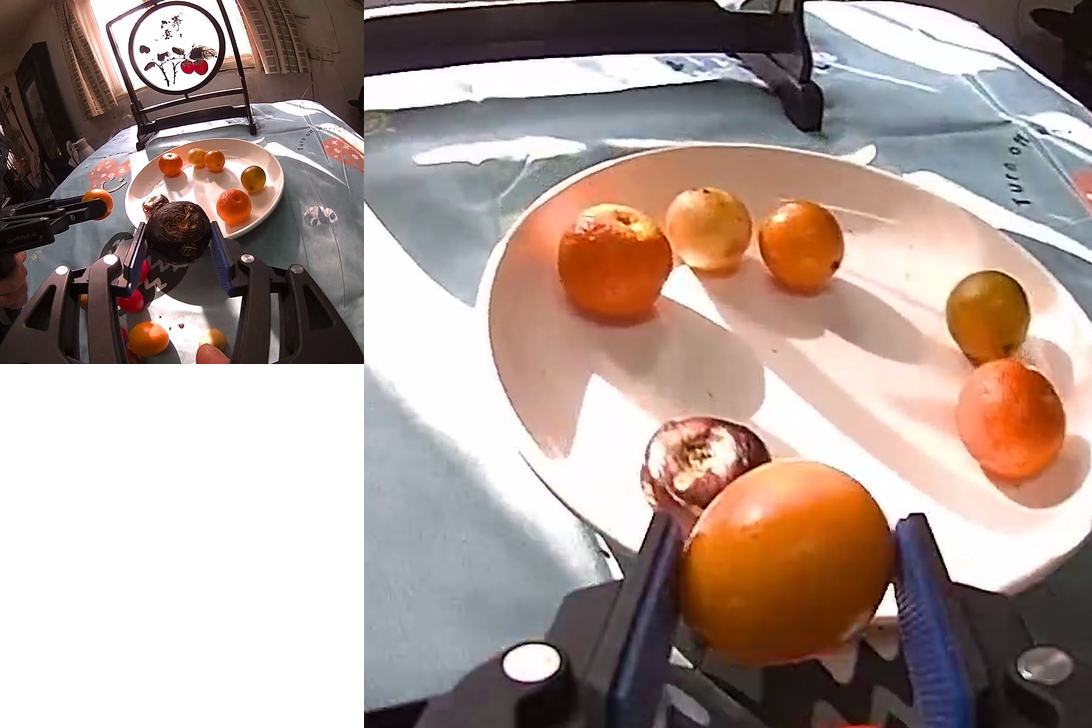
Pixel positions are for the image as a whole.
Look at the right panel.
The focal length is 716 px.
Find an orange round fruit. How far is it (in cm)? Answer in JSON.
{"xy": [785, 558], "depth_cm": 10.8}
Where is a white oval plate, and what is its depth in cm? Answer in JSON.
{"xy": [879, 190], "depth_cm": 36.7}
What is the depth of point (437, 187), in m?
0.325
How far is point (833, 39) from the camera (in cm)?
60.2
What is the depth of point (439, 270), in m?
0.294
